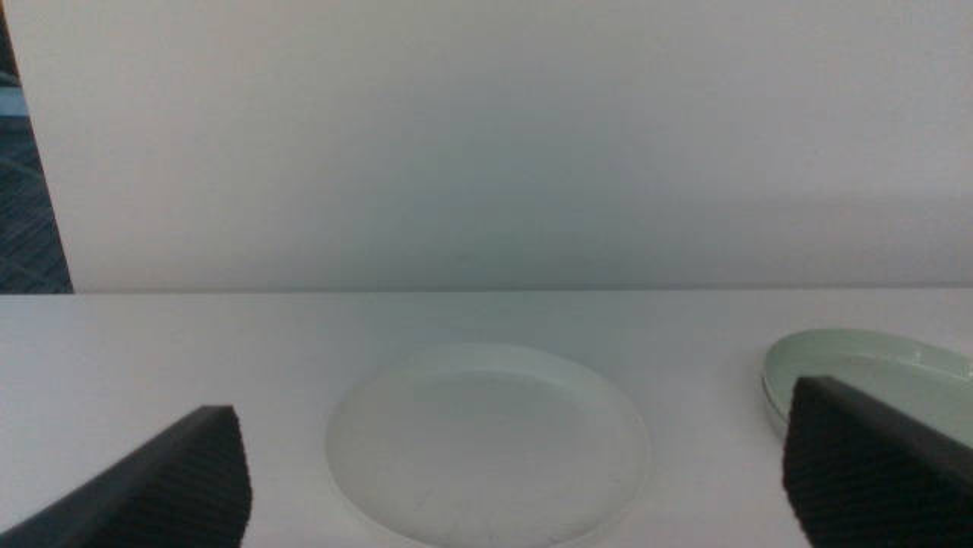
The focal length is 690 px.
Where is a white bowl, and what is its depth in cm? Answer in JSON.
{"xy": [487, 442], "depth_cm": 41.1}
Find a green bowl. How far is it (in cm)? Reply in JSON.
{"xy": [874, 366], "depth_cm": 50.8}
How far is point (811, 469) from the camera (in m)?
0.111
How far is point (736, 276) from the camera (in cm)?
68.3
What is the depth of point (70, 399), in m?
0.434
